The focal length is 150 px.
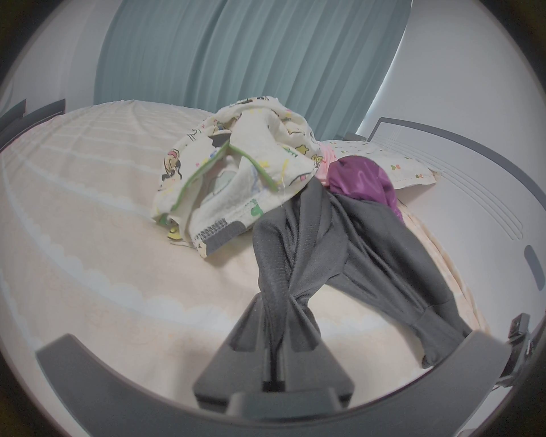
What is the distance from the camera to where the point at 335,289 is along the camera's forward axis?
12.2cm

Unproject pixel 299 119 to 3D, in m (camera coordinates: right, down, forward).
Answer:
(0.044, -0.165, 0.216)

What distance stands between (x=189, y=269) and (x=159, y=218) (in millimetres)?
50

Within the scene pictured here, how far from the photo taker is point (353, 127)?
1.191 metres

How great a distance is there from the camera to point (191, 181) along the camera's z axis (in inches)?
3.86

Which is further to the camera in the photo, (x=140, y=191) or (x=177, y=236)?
(x=140, y=191)

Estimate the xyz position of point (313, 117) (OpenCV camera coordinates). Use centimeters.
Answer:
(38.2, -93.3, 117.5)

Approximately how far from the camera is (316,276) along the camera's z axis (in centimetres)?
11.0

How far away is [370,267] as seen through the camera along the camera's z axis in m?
0.129

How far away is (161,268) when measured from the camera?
87 millimetres

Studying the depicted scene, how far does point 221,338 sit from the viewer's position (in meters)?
0.070

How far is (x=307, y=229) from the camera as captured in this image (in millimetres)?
115

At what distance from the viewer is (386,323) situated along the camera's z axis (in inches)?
4.24

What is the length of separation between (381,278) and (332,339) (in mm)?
77

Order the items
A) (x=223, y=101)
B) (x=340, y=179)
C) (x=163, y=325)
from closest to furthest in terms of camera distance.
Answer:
(x=163, y=325), (x=340, y=179), (x=223, y=101)

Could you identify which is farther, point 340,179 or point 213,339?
point 340,179

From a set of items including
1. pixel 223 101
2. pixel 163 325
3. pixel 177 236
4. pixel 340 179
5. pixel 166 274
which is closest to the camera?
pixel 163 325

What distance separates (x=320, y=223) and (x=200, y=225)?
4.08 inches

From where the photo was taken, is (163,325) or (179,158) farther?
(179,158)

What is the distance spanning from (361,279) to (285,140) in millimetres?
183

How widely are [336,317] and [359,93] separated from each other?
167.7 cm

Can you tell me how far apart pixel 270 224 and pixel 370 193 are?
0.153 metres

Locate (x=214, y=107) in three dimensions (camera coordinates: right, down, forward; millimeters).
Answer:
(-534, -1033, 1114)
